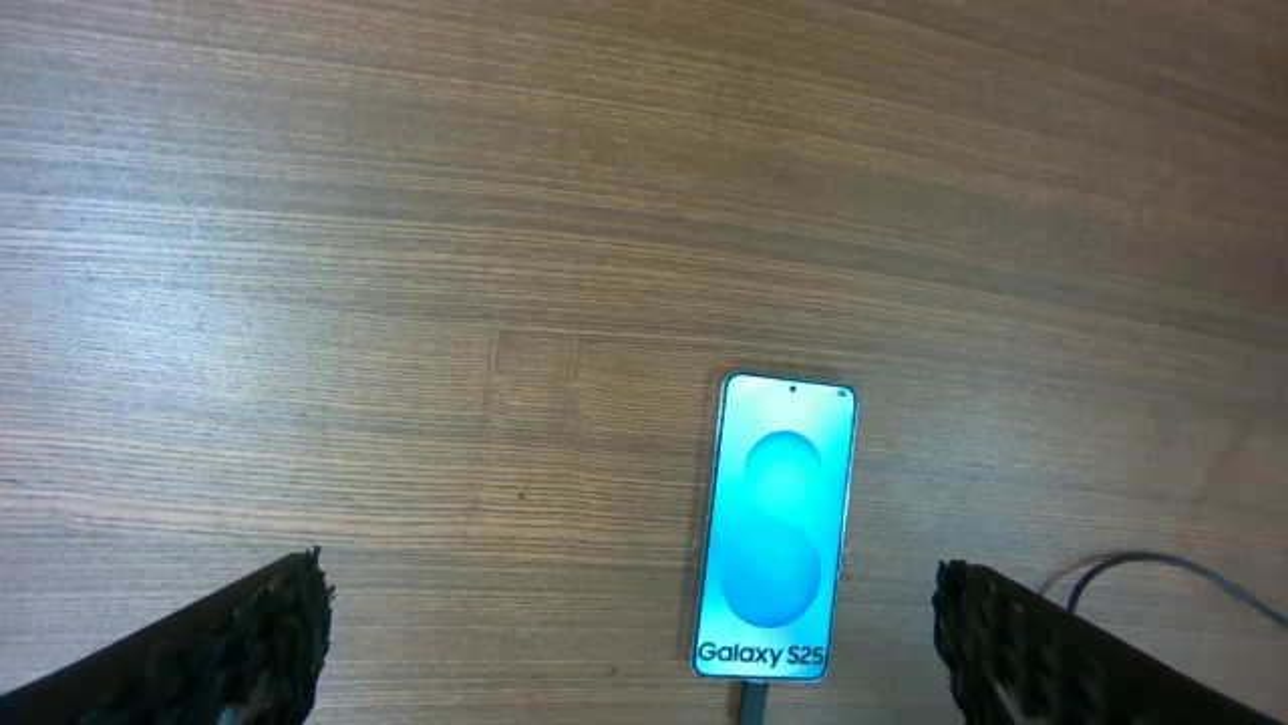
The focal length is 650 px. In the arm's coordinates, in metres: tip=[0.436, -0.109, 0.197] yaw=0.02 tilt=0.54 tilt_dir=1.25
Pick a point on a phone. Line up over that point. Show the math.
Phone: at (789, 419)
Spot straight below the gripper: (552, 457)
Gap right in the image: about 0.113 m
Gap up in the image: about 0.018 m
Image right, in the arm's axes = (cos(yaw), sin(yaw)) = (cos(0.02), sin(0.02)) = (1.000, 0.020)
Image up, in the arm's axes = (-sin(yaw), cos(yaw)) = (-0.020, 1.000)
Move = gap right * image right + gap up * image up = 0.113 * (1.000, 0.020) + 0.018 * (-0.020, 1.000) = (0.113, 0.020) m
Target = tip + move = (0.436, -0.109) + (0.113, 0.020) = (0.549, -0.089) m
Length of the move = sqrt(0.113^2 + 0.020^2) = 0.115 m
Lined up before the move (within 0.02 m)? 0.115 >= 0.02, so no
